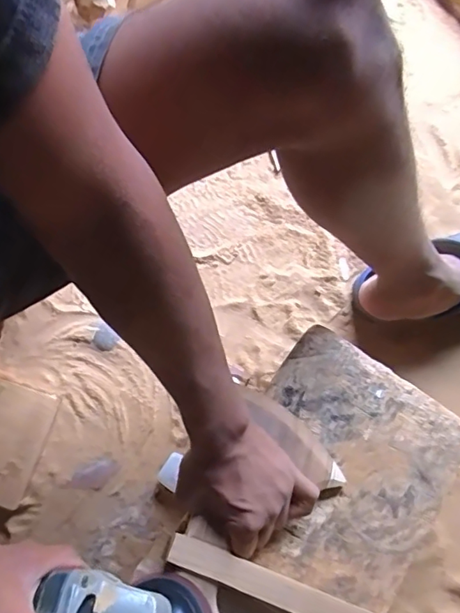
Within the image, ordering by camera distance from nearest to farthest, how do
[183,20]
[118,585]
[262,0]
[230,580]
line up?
[262,0] → [183,20] → [118,585] → [230,580]

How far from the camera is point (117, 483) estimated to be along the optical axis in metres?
0.65

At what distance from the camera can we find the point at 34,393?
658mm

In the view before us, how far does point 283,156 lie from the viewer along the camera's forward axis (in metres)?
0.41

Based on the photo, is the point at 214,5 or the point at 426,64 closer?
the point at 214,5

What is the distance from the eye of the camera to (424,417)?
21.00 inches

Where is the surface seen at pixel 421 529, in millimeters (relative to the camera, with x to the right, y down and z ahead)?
(189, 222, 502)

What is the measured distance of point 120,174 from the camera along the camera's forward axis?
278mm

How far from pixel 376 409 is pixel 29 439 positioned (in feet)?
1.43

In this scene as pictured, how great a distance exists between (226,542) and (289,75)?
386 mm

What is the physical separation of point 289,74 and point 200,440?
28.1 cm

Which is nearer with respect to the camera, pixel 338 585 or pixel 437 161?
pixel 338 585

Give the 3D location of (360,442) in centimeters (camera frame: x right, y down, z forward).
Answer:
(13.3, 14.1, 52.3)

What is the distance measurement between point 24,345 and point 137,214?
0.48 metres

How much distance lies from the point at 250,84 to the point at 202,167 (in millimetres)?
87

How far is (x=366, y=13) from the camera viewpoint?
0.30m

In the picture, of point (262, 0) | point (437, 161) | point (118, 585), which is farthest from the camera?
point (437, 161)

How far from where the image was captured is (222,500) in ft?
1.46

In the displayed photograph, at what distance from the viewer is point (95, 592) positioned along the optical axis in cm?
36.5

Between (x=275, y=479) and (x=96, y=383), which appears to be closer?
(x=275, y=479)

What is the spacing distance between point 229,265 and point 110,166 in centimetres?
46.1

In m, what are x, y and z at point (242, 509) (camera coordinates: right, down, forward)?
(0.010, 0.179, 0.440)

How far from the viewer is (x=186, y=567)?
0.44m
